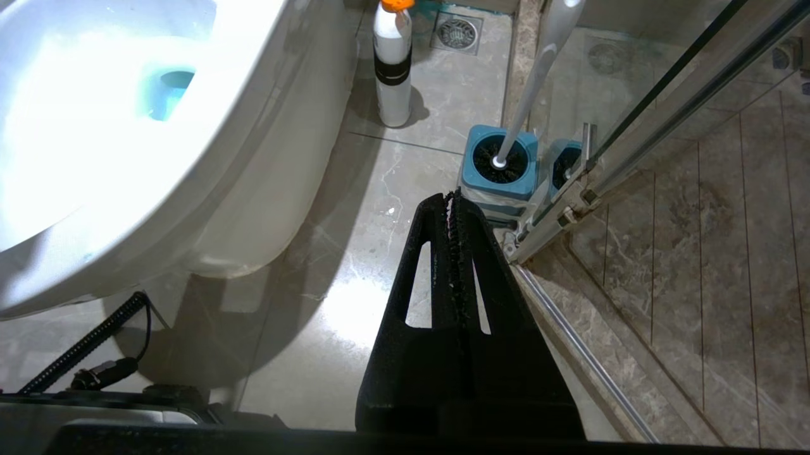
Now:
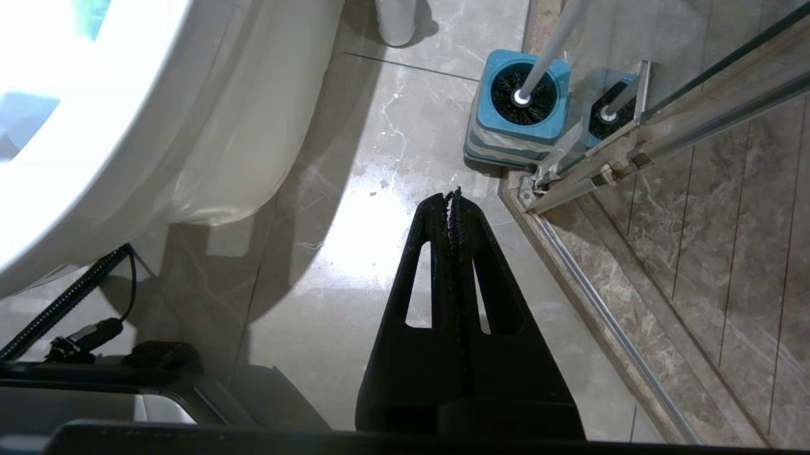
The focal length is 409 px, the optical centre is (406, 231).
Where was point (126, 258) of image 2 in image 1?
[143, 308]
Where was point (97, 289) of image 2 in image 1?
[111, 339]
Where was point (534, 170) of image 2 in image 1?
[515, 227]
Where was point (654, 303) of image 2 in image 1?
[635, 349]
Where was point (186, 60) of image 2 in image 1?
[239, 118]
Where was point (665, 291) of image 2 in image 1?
[643, 336]
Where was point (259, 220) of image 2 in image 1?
[271, 273]
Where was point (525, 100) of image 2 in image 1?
[502, 164]
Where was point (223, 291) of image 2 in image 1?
[230, 340]
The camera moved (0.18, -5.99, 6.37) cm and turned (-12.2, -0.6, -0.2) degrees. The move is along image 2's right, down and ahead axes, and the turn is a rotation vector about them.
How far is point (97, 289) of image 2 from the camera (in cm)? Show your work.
In image 1: (111, 339)
Lens distortion: small
With the camera's turn undone = (111, 339) rotated by (12.2, 0.6, 0.2) degrees = (126, 248)
Shift in y = 248 - 289 = -41 px
Pixels from centre = 248 - 231 = 17 px
Depth = (focal length * move down - pixels from centre * move ahead) / shift = (409 * (-5.99) - 17 * 6.37) / (-41) = (-2449.91 - 108.29) / (-41) = -2558.2 / (-41) = 62.4 cm
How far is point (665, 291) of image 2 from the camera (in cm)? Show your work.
In image 1: (643, 336)
Lens distortion: small
With the camera's turn undone = (643, 336) rotated by (12.2, 0.6, 0.2) degrees = (641, 248)
Shift in y = 248 - 291 = -43 px
Pixels from centre = 248 - 231 = 17 px
Depth = (focal length * move down - pixels from centre * move ahead) / shift = (409 * (-5.99) - 17 * 6.37) / (-43) = (-2449.91 - 108.29) / (-43) = -2558.2 / (-43) = 59.5 cm
